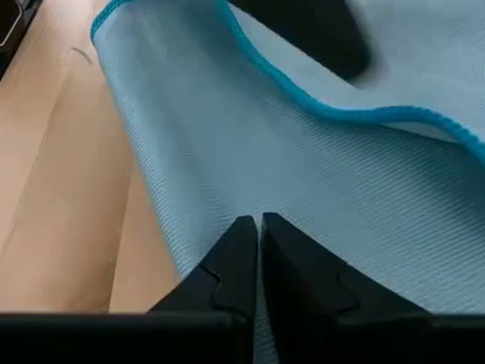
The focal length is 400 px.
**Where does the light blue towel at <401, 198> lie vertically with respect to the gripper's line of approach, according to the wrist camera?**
11 millimeters up.

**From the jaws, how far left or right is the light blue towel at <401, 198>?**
37 millimeters right.

